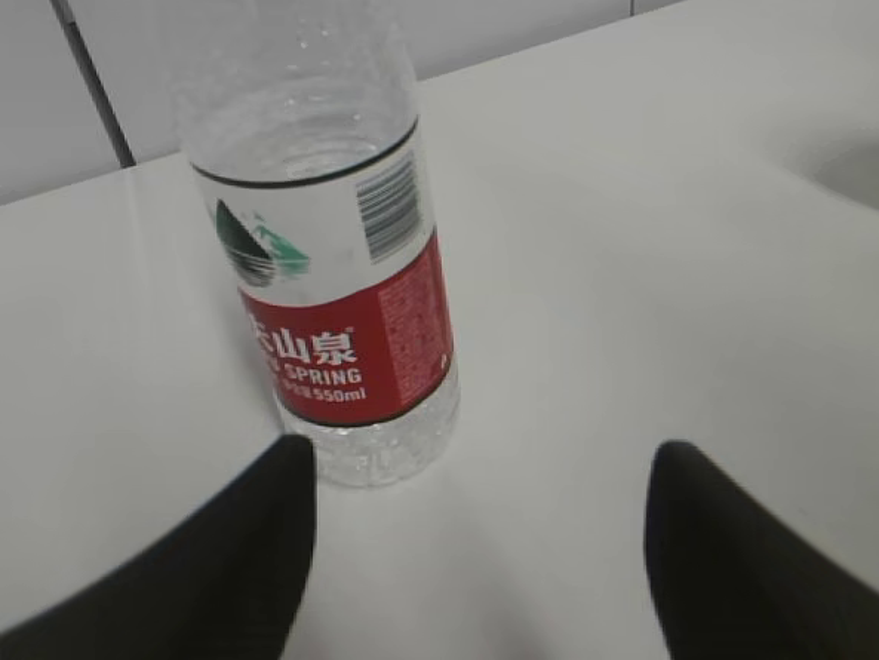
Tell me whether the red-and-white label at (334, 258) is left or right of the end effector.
I'm going with left.
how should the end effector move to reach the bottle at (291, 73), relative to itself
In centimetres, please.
Estimate: 4.6cm left, 6.0cm up and 7.6cm forward.
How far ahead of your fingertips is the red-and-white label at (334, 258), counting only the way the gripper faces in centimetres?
Estimated 7.3cm.
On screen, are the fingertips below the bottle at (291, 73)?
Yes.
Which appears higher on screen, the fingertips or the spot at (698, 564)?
In the picture, the fingertips appear higher than the spot at (698, 564).
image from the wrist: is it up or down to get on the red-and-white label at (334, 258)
Up in the wrist-cam view.
